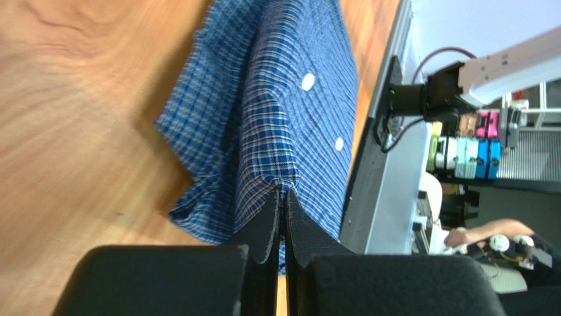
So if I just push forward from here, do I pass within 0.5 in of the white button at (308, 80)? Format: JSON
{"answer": false}
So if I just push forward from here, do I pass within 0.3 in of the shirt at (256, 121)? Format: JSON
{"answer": false}
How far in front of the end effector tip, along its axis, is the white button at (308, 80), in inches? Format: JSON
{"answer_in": 5.1}
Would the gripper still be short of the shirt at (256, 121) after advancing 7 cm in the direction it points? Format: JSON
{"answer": false}
